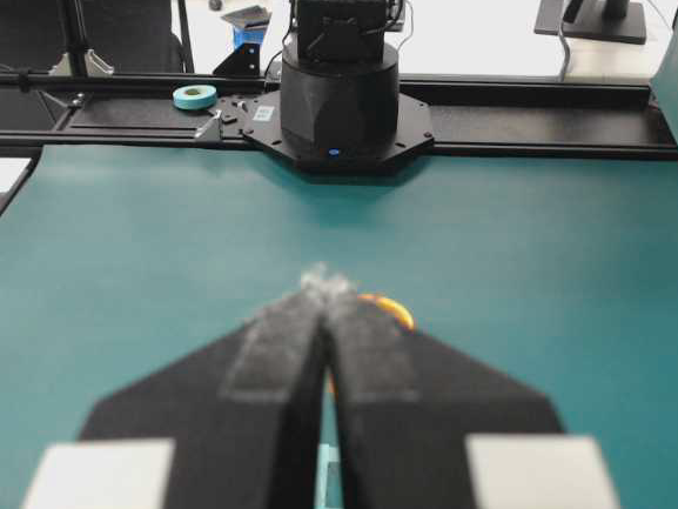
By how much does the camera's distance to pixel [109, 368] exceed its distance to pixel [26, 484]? About 0.063 m.
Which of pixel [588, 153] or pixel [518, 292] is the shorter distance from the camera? Pixel [518, 292].
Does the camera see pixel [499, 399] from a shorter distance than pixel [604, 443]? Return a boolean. True
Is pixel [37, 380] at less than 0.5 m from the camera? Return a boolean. True
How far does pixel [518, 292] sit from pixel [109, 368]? About 0.249 m.
